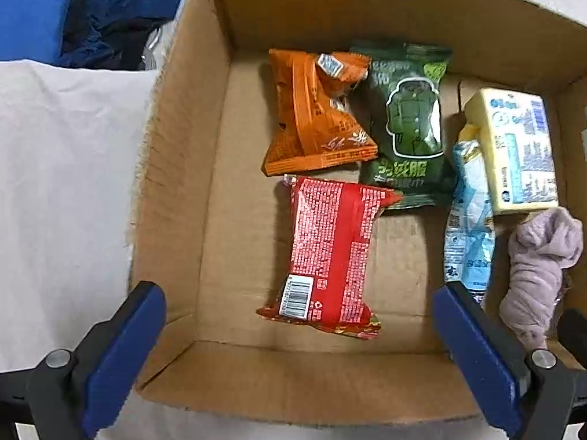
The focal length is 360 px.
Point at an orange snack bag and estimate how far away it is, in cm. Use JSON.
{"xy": [319, 135], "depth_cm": 23.6}
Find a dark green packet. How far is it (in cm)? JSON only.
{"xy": [403, 82], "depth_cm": 24.0}
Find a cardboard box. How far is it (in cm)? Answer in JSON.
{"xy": [213, 229], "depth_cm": 25.6}
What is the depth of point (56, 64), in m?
0.565
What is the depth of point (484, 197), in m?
0.219
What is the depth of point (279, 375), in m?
0.187
